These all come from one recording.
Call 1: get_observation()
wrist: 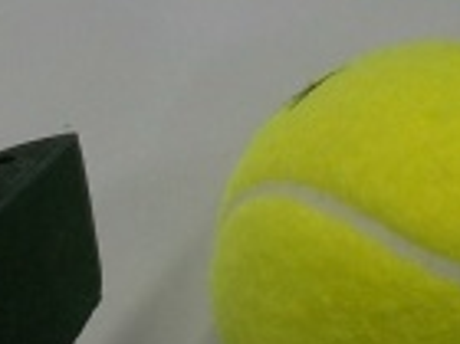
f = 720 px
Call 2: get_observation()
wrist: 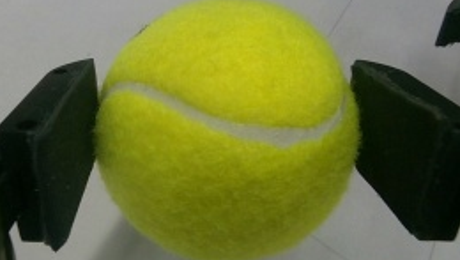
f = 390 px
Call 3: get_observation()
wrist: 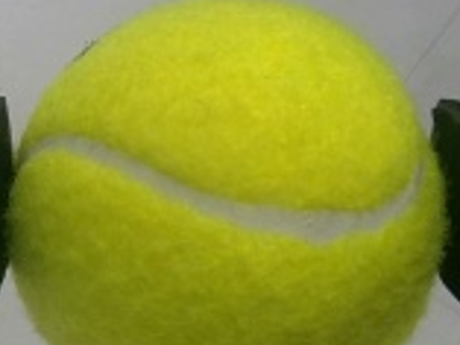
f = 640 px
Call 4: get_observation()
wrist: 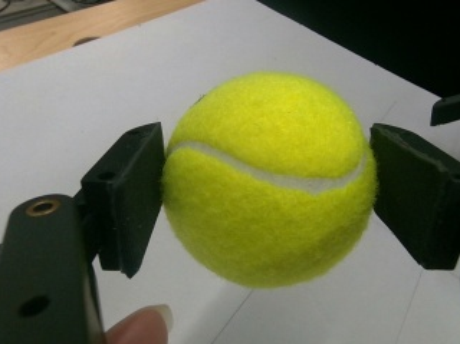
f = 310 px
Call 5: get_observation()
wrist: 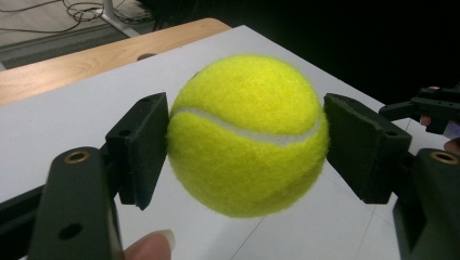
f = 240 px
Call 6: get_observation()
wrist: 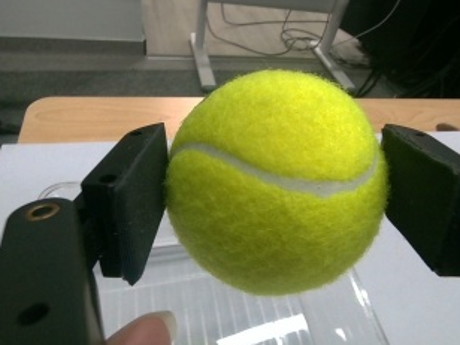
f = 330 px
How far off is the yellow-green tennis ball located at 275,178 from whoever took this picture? 2.6 inches
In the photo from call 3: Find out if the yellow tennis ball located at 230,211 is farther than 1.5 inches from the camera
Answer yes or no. yes
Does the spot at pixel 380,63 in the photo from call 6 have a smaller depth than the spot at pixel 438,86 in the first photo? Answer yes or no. no
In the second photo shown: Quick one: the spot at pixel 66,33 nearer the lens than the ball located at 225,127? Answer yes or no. no
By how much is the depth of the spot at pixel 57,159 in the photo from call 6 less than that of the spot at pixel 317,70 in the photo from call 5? 7.5 inches
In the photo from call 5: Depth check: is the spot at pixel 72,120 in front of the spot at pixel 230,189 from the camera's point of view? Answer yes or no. no
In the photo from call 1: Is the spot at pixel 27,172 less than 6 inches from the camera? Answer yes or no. yes
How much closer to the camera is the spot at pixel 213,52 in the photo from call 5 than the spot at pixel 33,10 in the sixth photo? 43.7 inches
